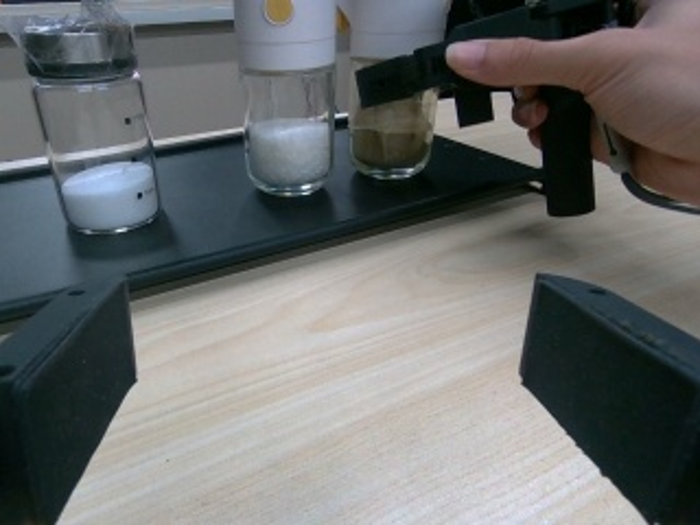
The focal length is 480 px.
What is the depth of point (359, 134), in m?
0.323
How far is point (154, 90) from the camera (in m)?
1.533
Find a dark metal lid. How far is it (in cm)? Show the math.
Location: (79, 49)
Opposite edges: (25, 50), (132, 50)
Apparent span = 132 - 25 = 107 px
Actual span ≈ 5.0 cm
Depth = focal length * actual span / apparent span = 480 * 5.0 / 107 = 22.4 cm
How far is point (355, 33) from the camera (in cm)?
29.4
